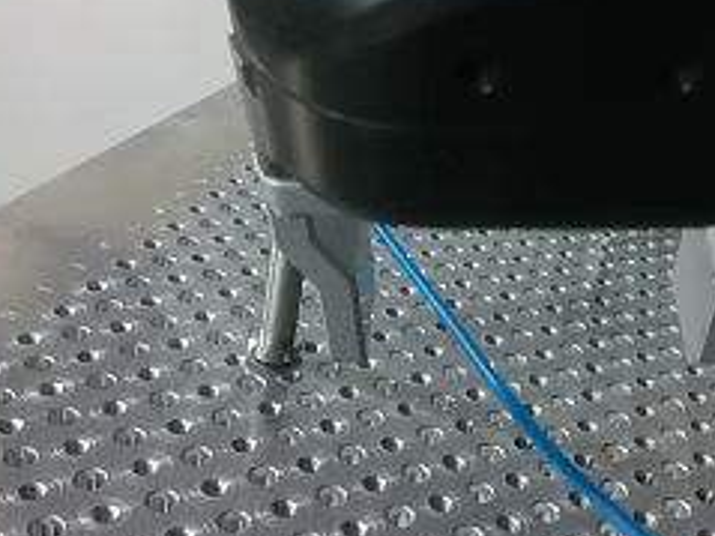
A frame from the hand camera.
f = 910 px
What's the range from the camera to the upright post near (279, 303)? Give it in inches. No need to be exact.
It's 12 inches away.
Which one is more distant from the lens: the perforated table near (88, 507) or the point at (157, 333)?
Farther: the point at (157, 333)
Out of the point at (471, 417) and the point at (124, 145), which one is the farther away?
That's the point at (124, 145).
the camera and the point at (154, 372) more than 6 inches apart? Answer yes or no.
yes
